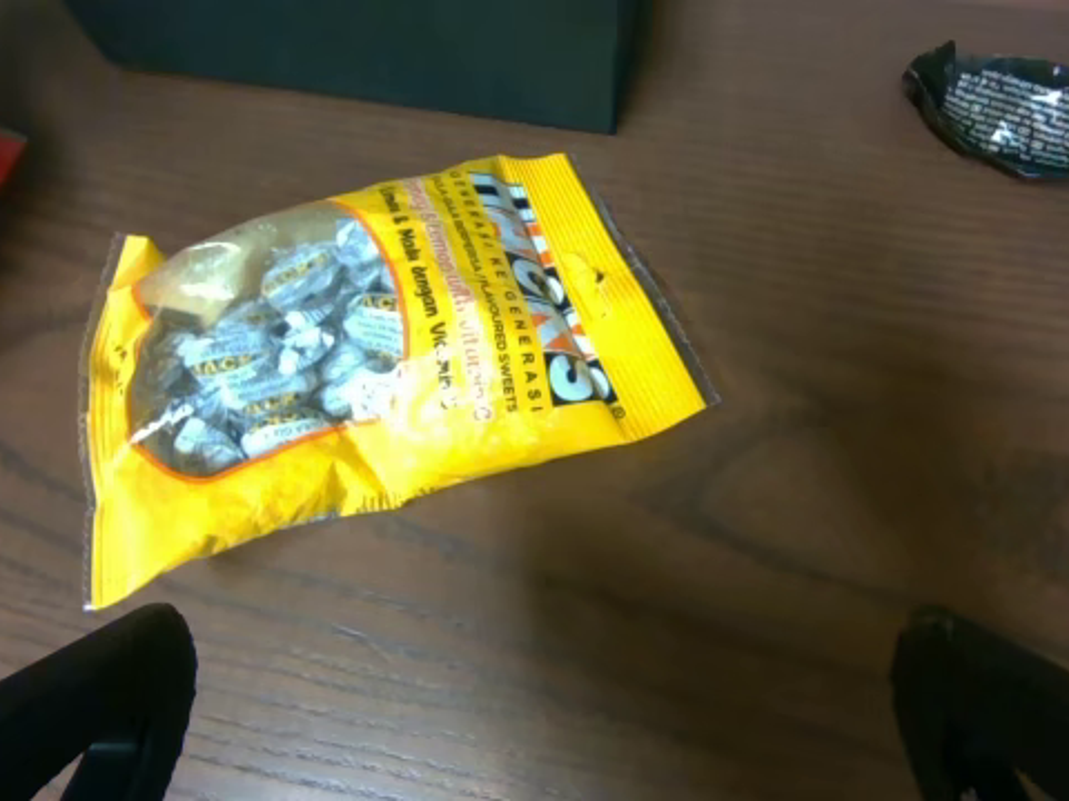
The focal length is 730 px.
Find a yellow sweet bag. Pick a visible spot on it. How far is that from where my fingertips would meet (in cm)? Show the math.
Where the fingertips would meet: pixel (537, 662), depth ≈ 9.5 cm
Yellow sweet bag: pixel (408, 341), depth ≈ 18.8 cm
Forward = object depth - fingertip depth = 18.8 - 9.5 = 9.3 cm
Right of the fingertips ≈ -3.4 cm
Down from the fingertips ≈ -4.9 cm
Straight-line distance = √(forward² + right² + down²) = √(9.3² + (-3.4)² + (-4.9)²) = 11.0 cm
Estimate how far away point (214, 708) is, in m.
0.19
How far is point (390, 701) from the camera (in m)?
0.19
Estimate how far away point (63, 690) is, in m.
0.07
